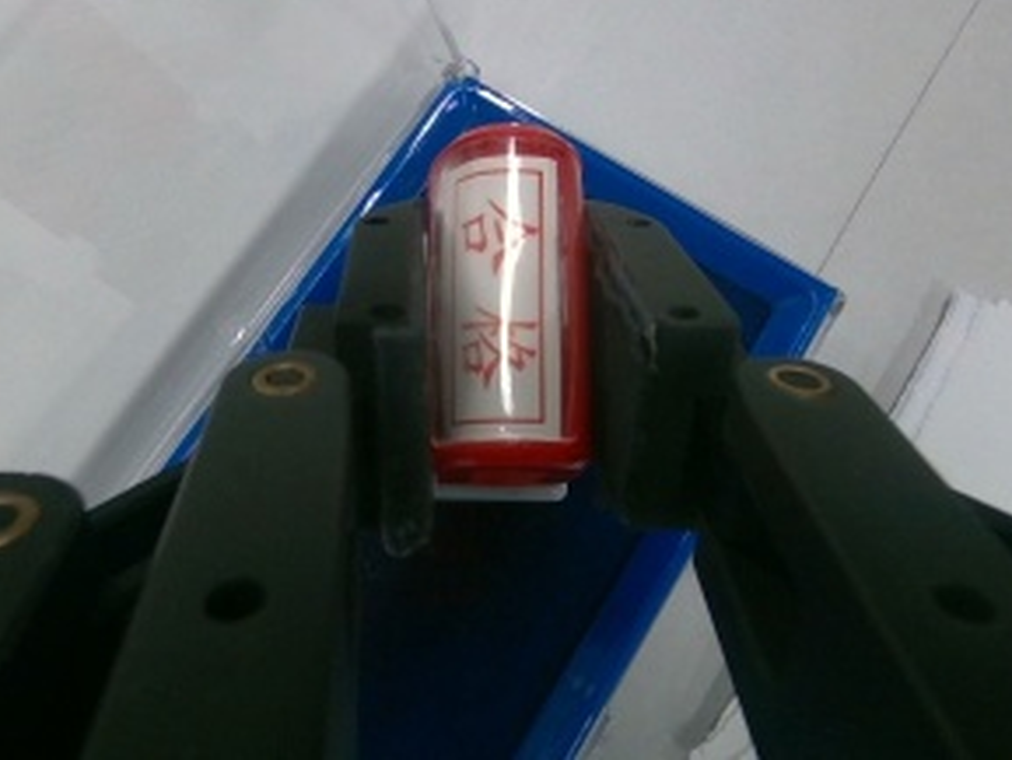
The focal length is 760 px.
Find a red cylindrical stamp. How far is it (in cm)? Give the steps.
Location: (506, 243)
Opposite edges: (504, 124), (511, 485)
Apparent size = sqrt((511 - 504)**2 + (485 - 124)**2) = 361 px
True size ~ 4.7 cm
Distance = focal length * true size / apparent size = 760 * 4.7 / 361 = 9.9 cm
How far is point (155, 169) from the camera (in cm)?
16.1
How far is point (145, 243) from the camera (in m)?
0.157
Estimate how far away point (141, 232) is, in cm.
15.7
